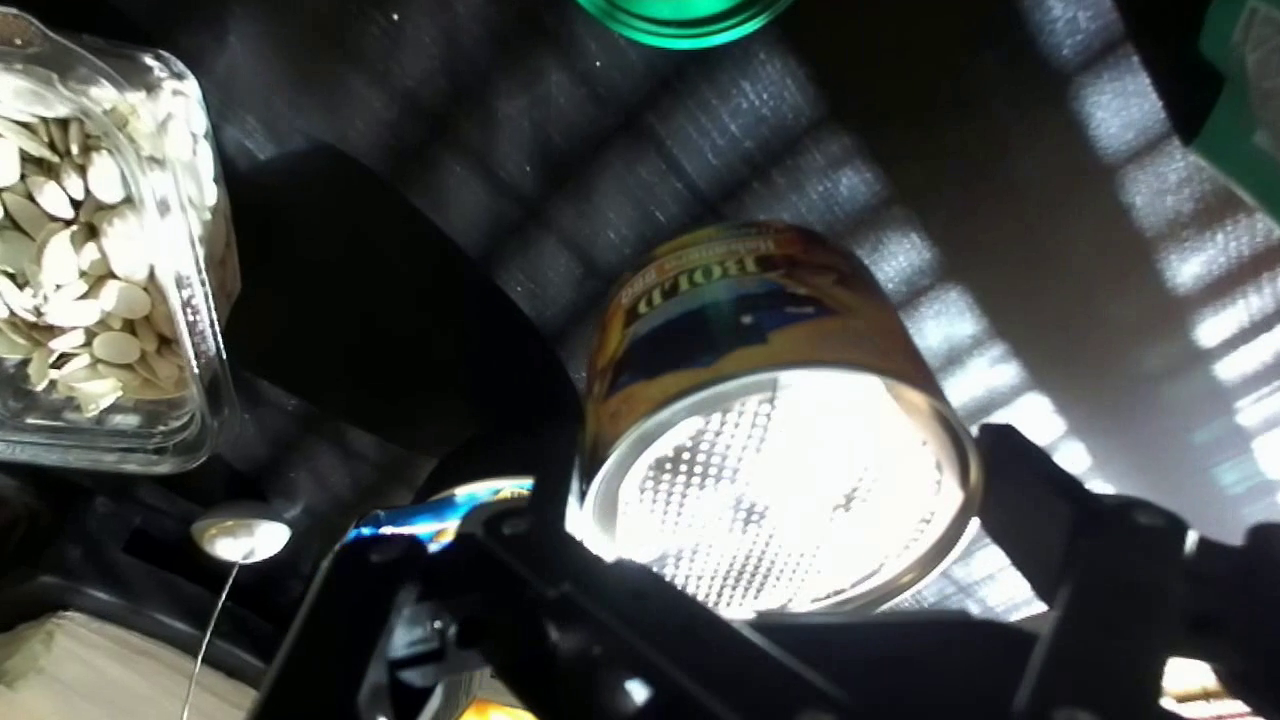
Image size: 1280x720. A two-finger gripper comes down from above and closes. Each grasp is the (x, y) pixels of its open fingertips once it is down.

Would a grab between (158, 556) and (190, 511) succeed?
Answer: No

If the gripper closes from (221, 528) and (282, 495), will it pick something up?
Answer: Yes

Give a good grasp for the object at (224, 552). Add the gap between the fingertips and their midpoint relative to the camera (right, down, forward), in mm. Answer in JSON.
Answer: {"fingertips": [[153, 486], [339, 540]], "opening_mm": 85, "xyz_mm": [-190, 72, 353]}

